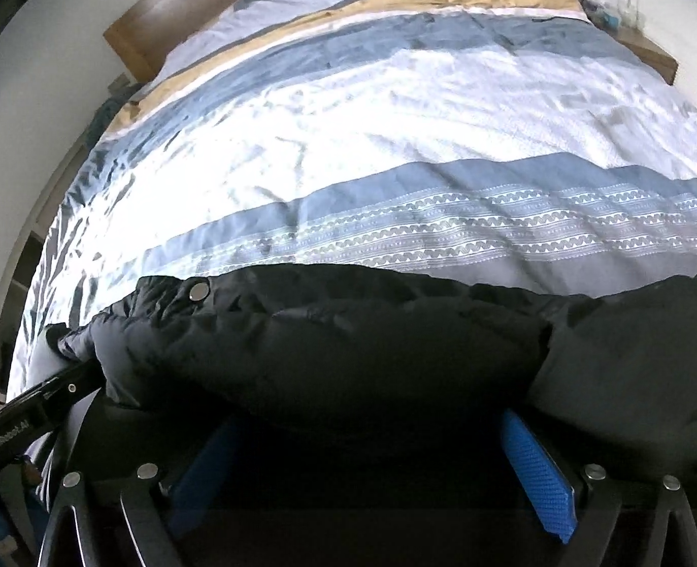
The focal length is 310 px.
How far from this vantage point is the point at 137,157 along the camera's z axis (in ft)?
1.938

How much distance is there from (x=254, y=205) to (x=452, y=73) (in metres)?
0.315

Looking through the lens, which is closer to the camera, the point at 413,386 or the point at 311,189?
the point at 413,386

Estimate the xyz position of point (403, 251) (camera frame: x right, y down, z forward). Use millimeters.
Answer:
(41, -25, 233)

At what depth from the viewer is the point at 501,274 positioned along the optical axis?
7.83 inches

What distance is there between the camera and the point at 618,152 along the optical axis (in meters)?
0.210

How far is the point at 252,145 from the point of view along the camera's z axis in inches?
15.40

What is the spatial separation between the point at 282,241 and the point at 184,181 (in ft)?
0.862

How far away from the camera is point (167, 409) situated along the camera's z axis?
0.331 feet

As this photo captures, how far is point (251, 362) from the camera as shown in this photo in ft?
0.322

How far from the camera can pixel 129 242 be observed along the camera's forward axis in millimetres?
404

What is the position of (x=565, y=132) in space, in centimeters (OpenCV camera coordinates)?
(21.7, -16.4, 23.9)

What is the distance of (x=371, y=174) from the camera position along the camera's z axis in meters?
0.285

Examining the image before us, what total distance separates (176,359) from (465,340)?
0.335ft

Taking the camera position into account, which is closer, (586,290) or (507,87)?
(586,290)

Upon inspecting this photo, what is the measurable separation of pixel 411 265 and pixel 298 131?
0.857ft

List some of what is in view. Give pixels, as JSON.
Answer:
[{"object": "metal snap", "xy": [198, 290]}]

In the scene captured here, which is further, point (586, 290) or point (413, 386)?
point (586, 290)
